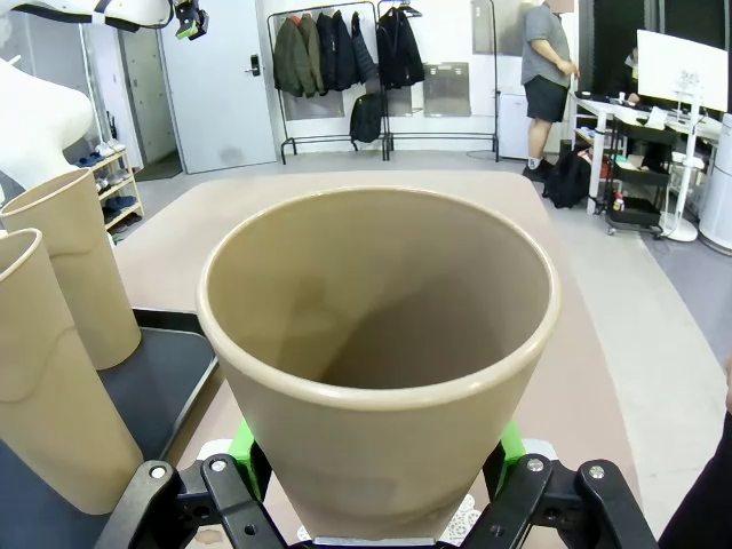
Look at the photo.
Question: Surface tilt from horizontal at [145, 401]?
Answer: ~1 degree

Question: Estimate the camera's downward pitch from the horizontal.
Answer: ~32 degrees

